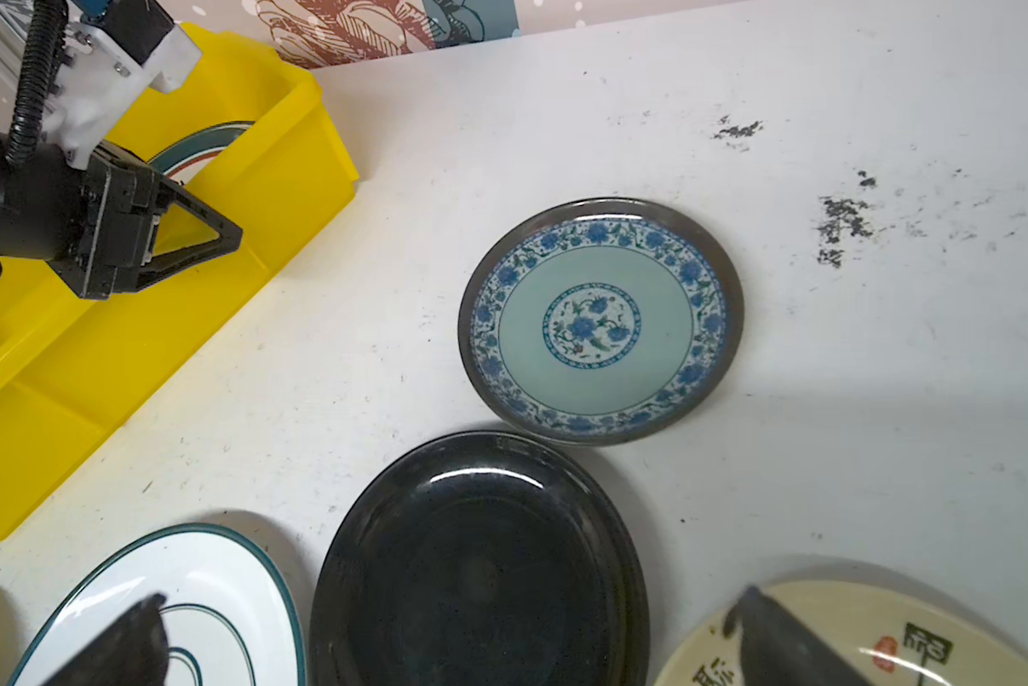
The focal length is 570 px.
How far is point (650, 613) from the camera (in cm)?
24.1
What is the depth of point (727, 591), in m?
0.236
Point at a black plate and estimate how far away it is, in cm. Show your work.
Position in the image: (478, 613)
Edges: (311, 622), (648, 625)
Size in pixels = sqrt((648 - 311)**2 + (625 - 622)**2) = 337 px
Physical size ~ 14.9 cm
Depth = focal length * physical size / size in pixels = 570 * 14.9 / 337 = 25.2 cm
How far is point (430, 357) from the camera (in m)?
0.351
